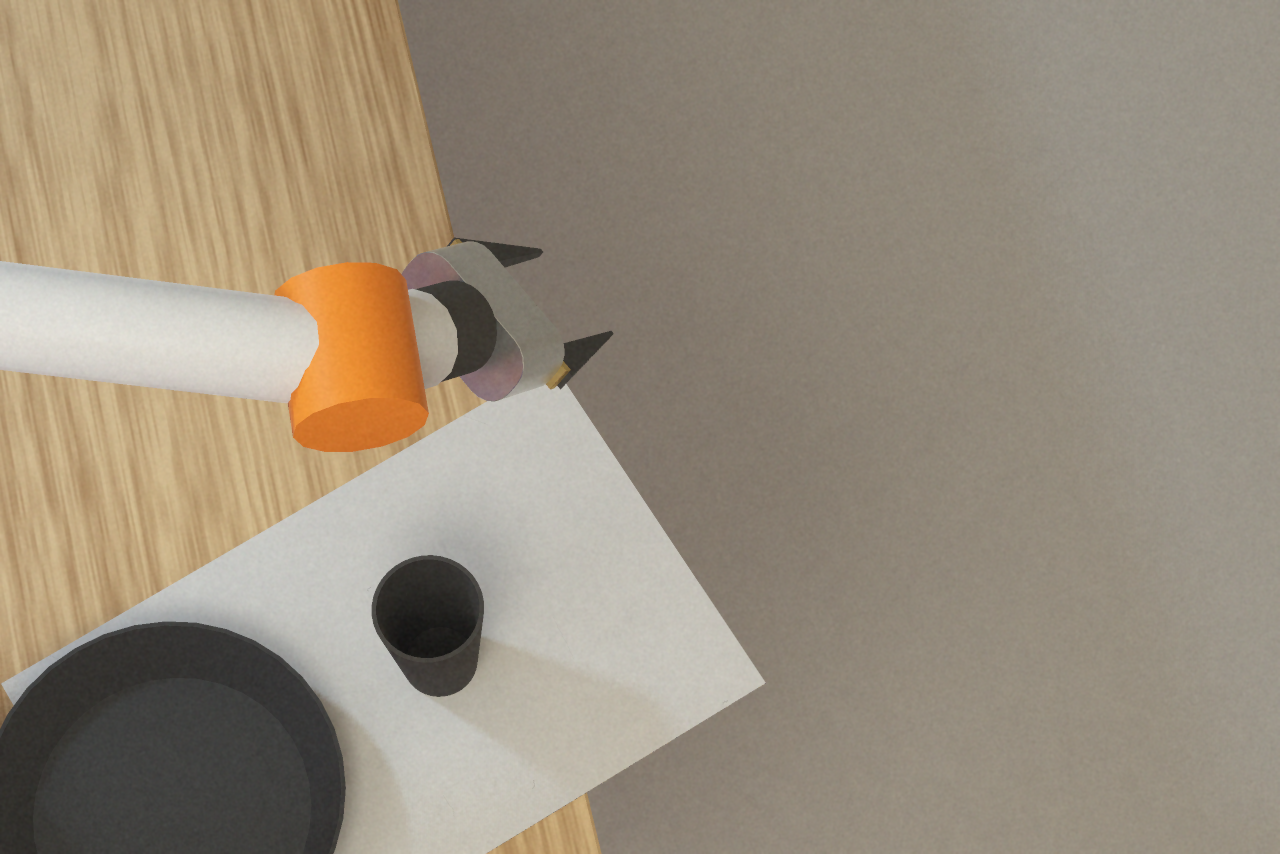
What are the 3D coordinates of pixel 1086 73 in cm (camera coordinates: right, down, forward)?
(42.7, -33.8, 316.9)

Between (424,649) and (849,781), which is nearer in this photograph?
(424,649)

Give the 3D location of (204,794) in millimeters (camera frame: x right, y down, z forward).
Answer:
(-291, 246, 2218)

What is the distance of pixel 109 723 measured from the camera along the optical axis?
2237 millimetres

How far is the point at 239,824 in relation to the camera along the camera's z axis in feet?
7.251

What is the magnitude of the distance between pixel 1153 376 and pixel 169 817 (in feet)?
3.916

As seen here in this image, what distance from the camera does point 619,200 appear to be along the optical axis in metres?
3.127

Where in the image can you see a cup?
[431, 622]

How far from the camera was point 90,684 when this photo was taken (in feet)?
7.319

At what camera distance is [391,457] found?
2.307 m

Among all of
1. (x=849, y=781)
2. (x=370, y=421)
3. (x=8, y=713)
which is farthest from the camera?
(x=849, y=781)

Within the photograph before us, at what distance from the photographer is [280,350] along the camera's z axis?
1948 mm

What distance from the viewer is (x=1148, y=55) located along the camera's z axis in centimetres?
317.5

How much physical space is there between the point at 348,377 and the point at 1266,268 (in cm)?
138.1

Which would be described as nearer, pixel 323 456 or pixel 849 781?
pixel 323 456

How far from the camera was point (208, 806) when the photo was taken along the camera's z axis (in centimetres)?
221.5

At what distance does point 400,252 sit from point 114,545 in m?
0.292

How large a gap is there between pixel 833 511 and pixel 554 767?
0.834 m
